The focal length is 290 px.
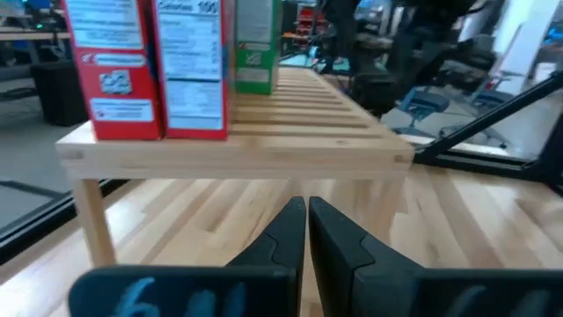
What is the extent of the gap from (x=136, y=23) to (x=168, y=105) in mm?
50

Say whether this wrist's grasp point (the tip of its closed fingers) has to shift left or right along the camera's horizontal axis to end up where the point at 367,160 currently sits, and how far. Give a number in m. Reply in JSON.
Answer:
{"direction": "right", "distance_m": 0.053}

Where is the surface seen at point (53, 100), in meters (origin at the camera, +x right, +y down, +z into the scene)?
(-2.210, -0.579, 2.705)

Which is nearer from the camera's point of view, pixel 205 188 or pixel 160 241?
pixel 160 241

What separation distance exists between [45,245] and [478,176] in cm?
69.5

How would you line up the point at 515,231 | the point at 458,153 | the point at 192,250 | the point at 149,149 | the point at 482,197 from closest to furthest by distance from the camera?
the point at 149,149 → the point at 192,250 → the point at 515,231 → the point at 482,197 → the point at 458,153

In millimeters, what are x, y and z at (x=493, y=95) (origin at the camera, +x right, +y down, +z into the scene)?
(2169, -677, 2909)

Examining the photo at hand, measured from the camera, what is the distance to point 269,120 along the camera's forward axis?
0.251 m

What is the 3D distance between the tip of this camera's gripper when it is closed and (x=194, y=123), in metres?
0.119

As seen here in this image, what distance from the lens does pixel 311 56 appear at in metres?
1.532

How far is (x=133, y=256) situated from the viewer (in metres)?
0.315

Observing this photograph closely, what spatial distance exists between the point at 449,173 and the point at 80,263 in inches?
23.99

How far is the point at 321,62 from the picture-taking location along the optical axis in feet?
5.264

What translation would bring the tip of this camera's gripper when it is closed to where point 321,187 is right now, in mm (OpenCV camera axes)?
(53, 24, 370)

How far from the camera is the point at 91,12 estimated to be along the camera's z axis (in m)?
0.155

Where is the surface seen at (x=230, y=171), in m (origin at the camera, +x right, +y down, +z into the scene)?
(-0.038, 0.007, 0.205)

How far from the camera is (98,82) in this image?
17.2 cm

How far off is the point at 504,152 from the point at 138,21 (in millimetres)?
735

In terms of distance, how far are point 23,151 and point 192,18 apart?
3035 millimetres

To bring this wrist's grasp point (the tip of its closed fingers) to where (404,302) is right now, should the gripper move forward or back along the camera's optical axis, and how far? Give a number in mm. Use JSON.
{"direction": "back", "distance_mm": 69}

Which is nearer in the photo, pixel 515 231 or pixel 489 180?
pixel 515 231

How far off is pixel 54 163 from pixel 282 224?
9.141ft

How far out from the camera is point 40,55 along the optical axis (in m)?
3.012

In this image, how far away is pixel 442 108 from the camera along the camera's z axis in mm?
2723

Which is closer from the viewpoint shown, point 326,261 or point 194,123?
point 326,261

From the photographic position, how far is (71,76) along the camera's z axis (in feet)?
9.010

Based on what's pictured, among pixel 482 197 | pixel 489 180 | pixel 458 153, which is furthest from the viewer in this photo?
pixel 458 153
